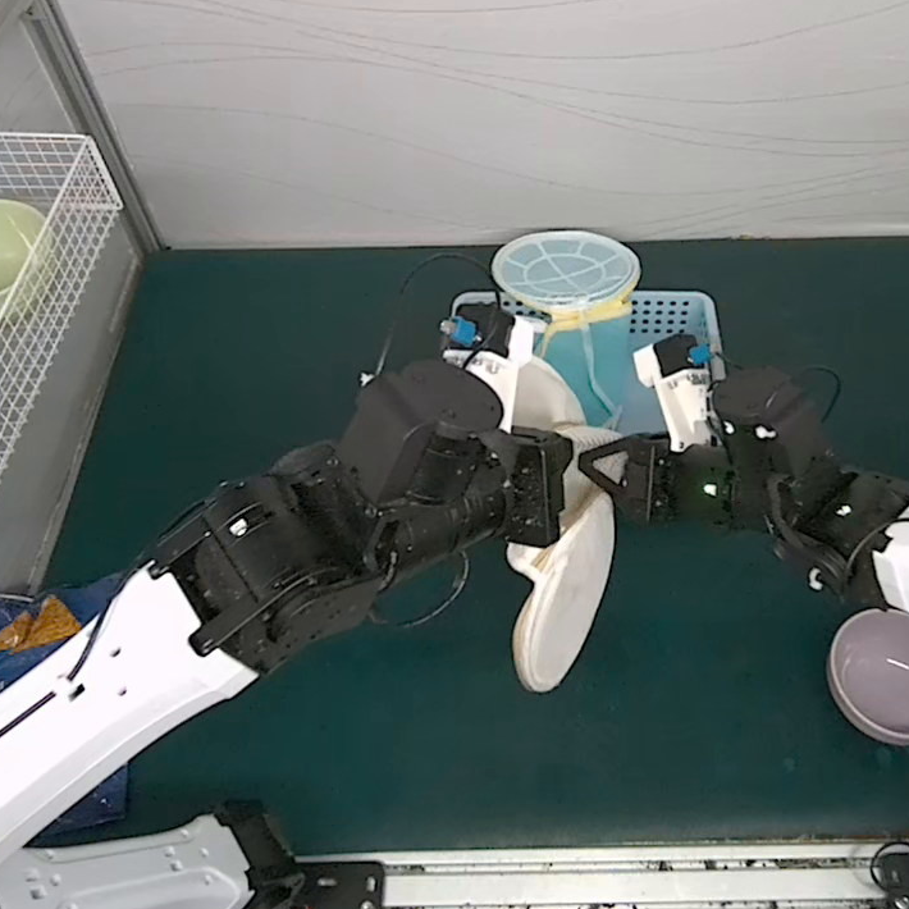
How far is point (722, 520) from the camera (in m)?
0.70
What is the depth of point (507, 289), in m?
1.06
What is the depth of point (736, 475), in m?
0.66
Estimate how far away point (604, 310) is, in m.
1.04
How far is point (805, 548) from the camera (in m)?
0.63
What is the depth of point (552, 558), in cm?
67.0
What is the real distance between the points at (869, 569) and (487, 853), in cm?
42.6
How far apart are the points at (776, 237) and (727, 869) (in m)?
0.77
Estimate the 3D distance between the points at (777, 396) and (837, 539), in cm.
10.2
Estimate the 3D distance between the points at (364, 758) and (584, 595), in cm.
27.6
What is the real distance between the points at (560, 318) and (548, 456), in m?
0.48
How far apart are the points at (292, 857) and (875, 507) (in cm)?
48.6
